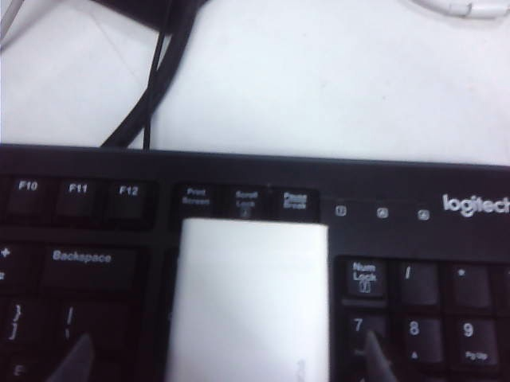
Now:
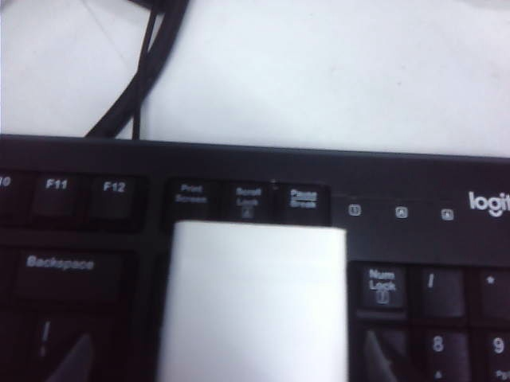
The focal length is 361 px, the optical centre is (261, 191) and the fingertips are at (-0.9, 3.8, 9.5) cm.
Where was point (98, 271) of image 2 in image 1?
[115, 264]
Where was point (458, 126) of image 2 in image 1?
[437, 137]
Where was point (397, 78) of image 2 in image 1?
[382, 93]
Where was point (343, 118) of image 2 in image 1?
[333, 129]
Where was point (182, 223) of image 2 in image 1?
[189, 219]
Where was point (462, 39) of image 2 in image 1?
[443, 58]
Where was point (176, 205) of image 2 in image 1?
[183, 206]
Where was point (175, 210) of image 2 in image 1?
[182, 210]
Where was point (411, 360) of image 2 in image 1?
[390, 342]
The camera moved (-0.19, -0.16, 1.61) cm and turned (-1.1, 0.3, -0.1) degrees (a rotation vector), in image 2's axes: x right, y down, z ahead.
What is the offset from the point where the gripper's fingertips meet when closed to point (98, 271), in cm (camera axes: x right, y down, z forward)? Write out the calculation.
In image 1: (115, 264)
Lens distortion: small
With the camera's turn undone = (115, 264) rotated by (1.1, -0.3, 0.1) degrees = (113, 257)
Parallax in x = 113 - 98 = 15 px
Pixels from centre = 113 - 261 = -148 px
Depth = (focal length · move right - pixels from centre · move ahead) / parallax = (361 · (-0.19) - (-148) · 1.61) / 15 = (-68.59 - (-238.28)) / 15 = 169.69 / 15 = 11.3 cm
Right of the camera = (x - centre x) · depth / focal length = (98 - 261) · 11.3 / 361 = -5.1 cm
Down from the camera = (y - centre y) · depth / focal length = (271 - 191) · 11.3 / 361 = 2.5 cm
From the fingertips = (right, down, depth) - fingertips = (-5.1, 2.5, 11.3) - (-0.9, 3.8, 9.5) = (-4.2, -1.3, 1.8) cm
Between the fingers? no
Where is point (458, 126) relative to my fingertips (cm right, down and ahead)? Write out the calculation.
In image 1: (437, 137)
Lens distortion: small
With the camera's turn undone = (437, 137) rotated by (1.1, -0.3, 0.1) degrees = (435, 130)
Parallax in x = 435 - 458 = -23 px
Pixels from centre = 435 - 261 = 174 px
Depth = (focal length · move right - pixels from centre · move ahead) / parallax = (361 · (-0.19) - 174 · 1.61) / (-23) = (-68.59 - 280.14) / (-23) = -348.73 / (-23) = 15.2 cm
Right of the camera = (x - centre x) · depth / focal length = (458 - 261) · 15.2 / 361 = 8.3 cm
Down from the camera = (y - centre y) · depth / focal length = (126 - 191) · 15.2 / 361 = -2.7 cm
From the fingertips = (right, down, depth) - fingertips = (8.3, -2.7, 15.2) - (-0.9, 3.8, 9.5) = (9.2, -6.5, 5.7) cm
Between the fingers? no
